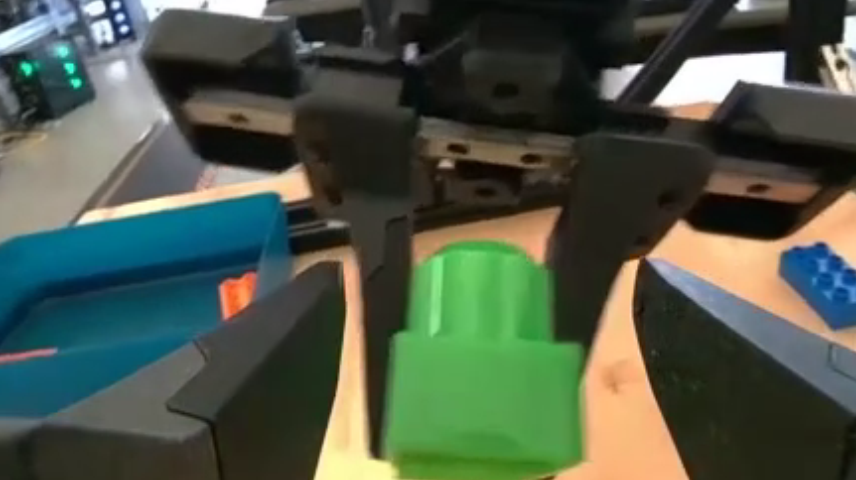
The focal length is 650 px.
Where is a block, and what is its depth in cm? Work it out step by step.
Location: (835, 290)
Edges: (812, 306), (852, 265)
Apparent size = sqrt((852 - 812)^2 + (306 - 265)^2) = 57 px
Physical size: about 3.7 cm
Distance = focal length * physical size / apparent size = 650 * 3.7 / 57 = 42.2 cm
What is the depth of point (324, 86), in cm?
15.5
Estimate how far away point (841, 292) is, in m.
0.396
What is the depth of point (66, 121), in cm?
416.8
